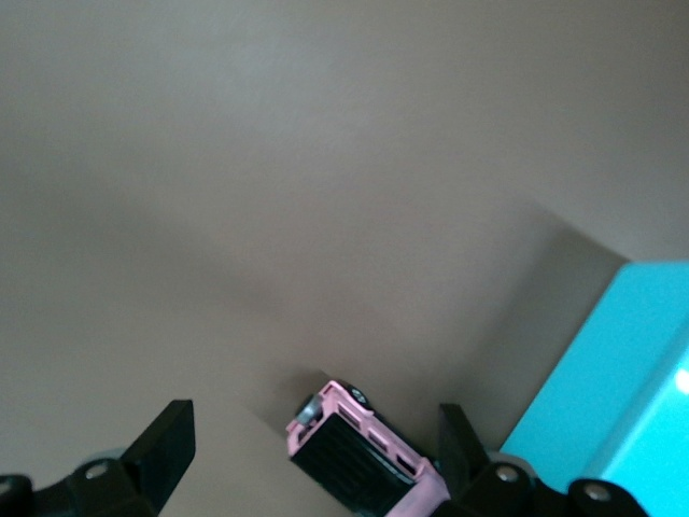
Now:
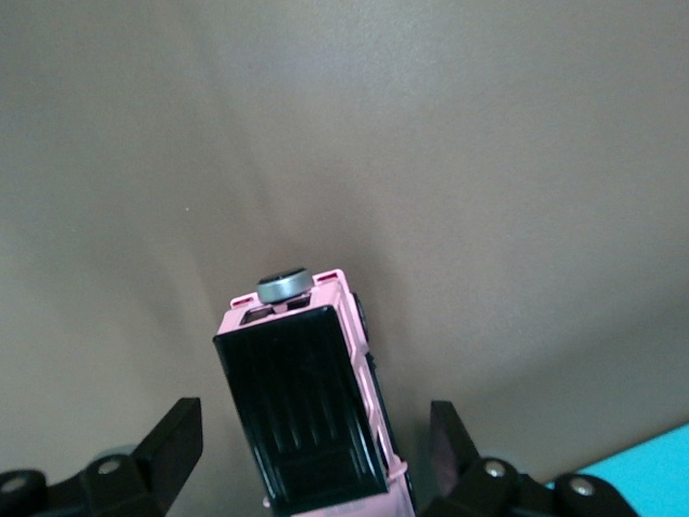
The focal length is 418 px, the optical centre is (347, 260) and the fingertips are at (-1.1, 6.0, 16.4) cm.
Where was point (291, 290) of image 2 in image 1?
[312, 411]
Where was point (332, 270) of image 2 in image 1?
[328, 383]
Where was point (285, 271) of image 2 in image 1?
[304, 401]
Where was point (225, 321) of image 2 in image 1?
[290, 445]
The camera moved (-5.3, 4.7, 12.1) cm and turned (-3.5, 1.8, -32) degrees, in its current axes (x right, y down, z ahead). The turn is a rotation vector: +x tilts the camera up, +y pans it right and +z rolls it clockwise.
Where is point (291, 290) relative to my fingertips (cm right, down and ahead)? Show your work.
Same point in image 1: (312, 411)
Lens distortion: small
With the camera's turn undone = (312, 411) rotated by (3.5, -1.8, 32) degrees = (233, 341)
Shift in x = 233 - 291 = -58 px
Pixels from centre = 233 - 347 = -114 px
Depth = (focal length * move right - pixels from centre * move ahead) / shift = (418 * (-5.3) - (-114) * 12.1) / (-58) = (-2215.4 - (-1379.4)) / (-58) = -836 / (-58) = 14.4 cm
Right of the camera = (x - centre x) * depth / focal length = (291 - 347) * 14.4 / 418 = -1.9 cm
Down from the camera = (y - centre y) * depth / focal length = (290 - 260) * 14.4 / 418 = 1.0 cm
From the fingertips = (right, down, depth) - fingertips = (-1.9, 1.0, 14.4) - (-1.1, 6.0, 16.4) = (-0.8, -5.0, -2.0) cm
If I closed now, would that point be between the fingertips? no
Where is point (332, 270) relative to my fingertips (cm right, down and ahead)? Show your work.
Same point in image 1: (328, 383)
Lens distortion: small
With the camera's turn undone = (328, 383) rotated by (3.5, -1.8, 32) degrees = (261, 326)
Shift in x = 261 - 332 = -71 px
Pixels from centre = 261 - 347 = -86 px
Depth = (focal length * move right - pixels from centre * move ahead) / shift = (418 * (-5.3) - (-86) * 12.1) / (-71) = (-2215.4 - (-1040.6)) / (-71) = -1174.8 / (-71) = 16.5 cm
Right of the camera = (x - centre x) * depth / focal length = (332 - 347) * 16.5 / 418 = -0.6 cm
Down from the camera = (y - centre y) * depth / focal length = (270 - 260) * 16.5 / 418 = 0.4 cm
From the fingertips = (right, down, depth) - fingertips = (-0.6, 0.4, 16.5) - (-1.1, 6.0, 16.4) = (0.5, -5.6, 0.1) cm
If I closed now, would that point be between the fingertips? no
